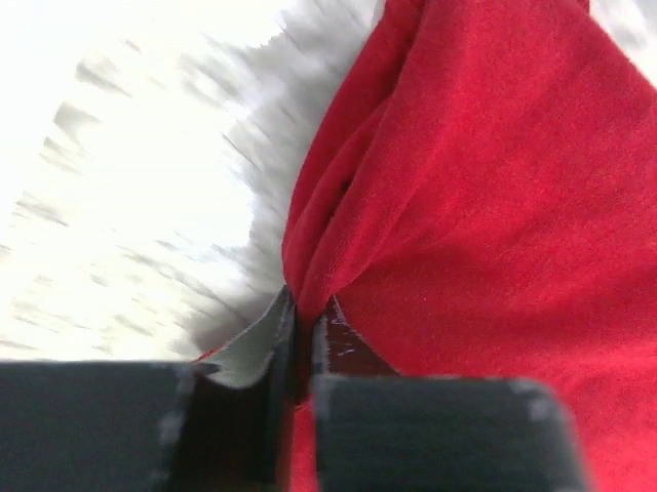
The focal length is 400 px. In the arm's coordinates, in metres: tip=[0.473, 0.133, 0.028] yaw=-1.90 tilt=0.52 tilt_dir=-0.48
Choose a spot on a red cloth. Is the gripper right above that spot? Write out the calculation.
Red cloth: at (473, 210)
Where the gripper would land: (309, 283)
Gap right in the image ≈ 0.058 m
Gap up in the image ≈ 0.031 m
Image right, in the arm's axes = (cos(yaw), sin(yaw)) = (cos(-1.90), sin(-1.90)) = (-0.323, -0.946)
Image up, in the arm's axes = (-sin(yaw), cos(yaw)) = (0.946, -0.323)
Move = gap right · image right + gap up · image up = 0.058 · (-0.323, -0.946) + 0.031 · (0.946, -0.323) = (0.011, -0.065) m
New position = tip + move = (0.473, 0.133) + (0.011, -0.065) = (0.484, 0.068) m
Distance to move = √(0.011² + (-0.065)²) = 0.066 m
Lined up (within 0.02 m)? 0.066 ≥ 0.02, so no
